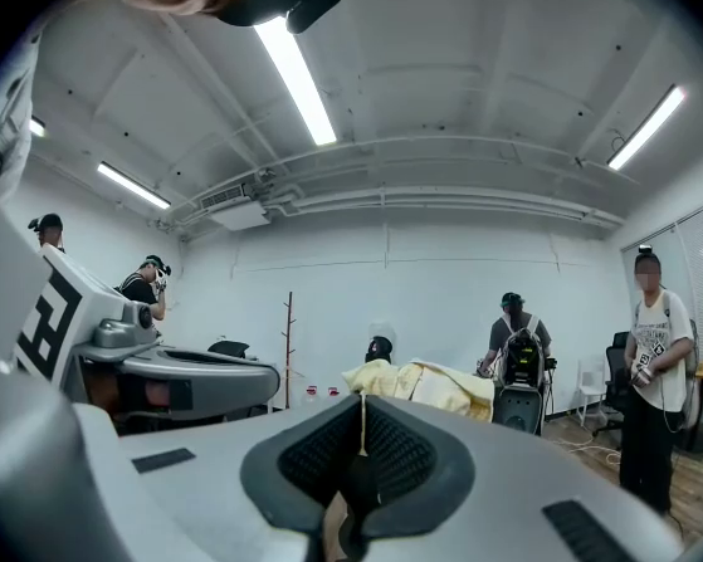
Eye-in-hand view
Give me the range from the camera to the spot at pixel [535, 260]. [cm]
I'd say 183.4cm.

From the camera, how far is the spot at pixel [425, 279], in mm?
2168mm or so.

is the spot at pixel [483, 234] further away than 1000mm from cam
yes

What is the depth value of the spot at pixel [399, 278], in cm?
The camera is 225.2cm from the spot at pixel [399, 278].

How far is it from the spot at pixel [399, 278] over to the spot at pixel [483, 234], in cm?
~127.8cm

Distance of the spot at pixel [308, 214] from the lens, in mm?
2818mm or so.

